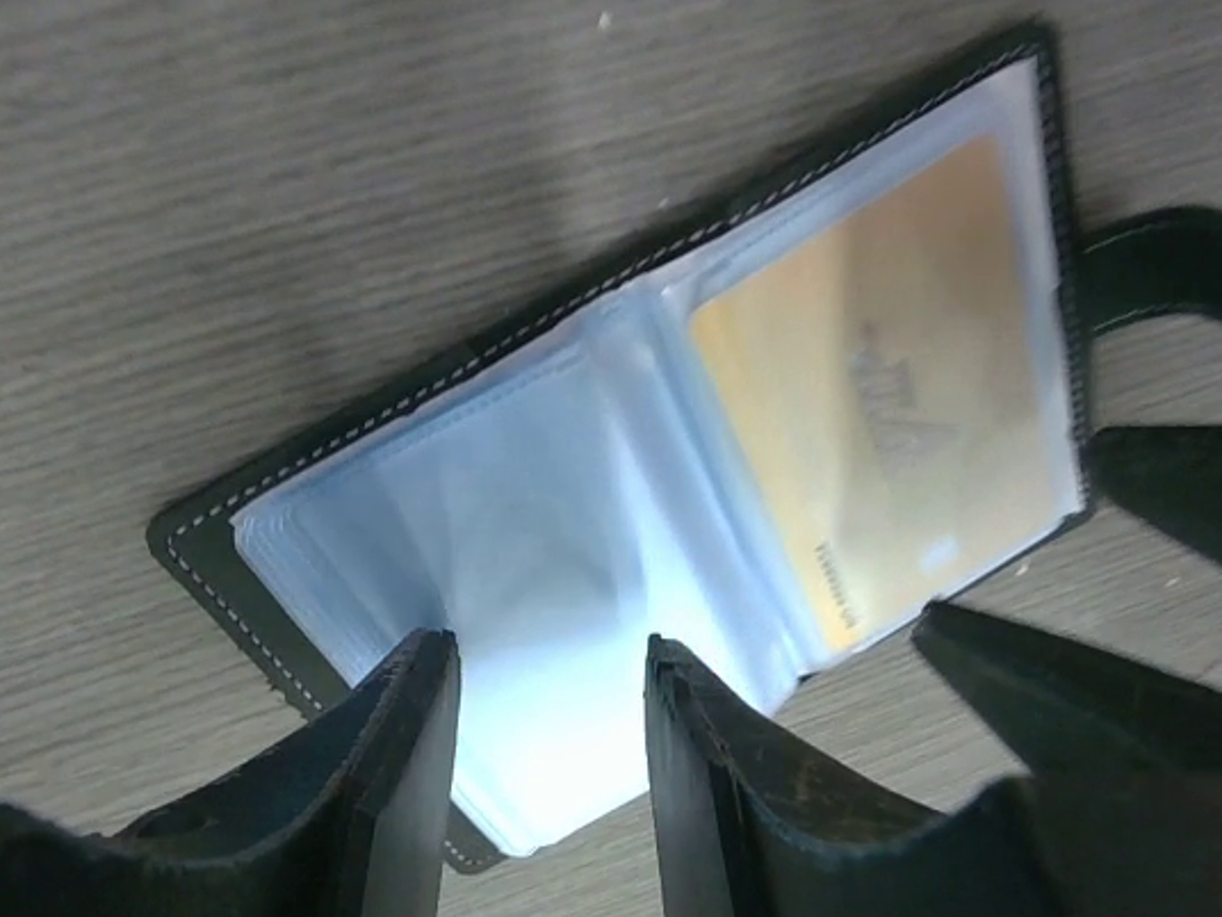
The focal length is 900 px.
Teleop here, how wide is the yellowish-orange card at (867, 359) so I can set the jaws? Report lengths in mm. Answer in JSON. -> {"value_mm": 55}
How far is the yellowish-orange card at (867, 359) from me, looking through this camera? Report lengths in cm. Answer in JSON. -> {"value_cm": 14.8}
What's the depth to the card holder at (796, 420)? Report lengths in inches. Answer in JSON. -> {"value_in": 5.9}
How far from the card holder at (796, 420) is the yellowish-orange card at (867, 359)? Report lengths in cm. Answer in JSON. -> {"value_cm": 1.5}
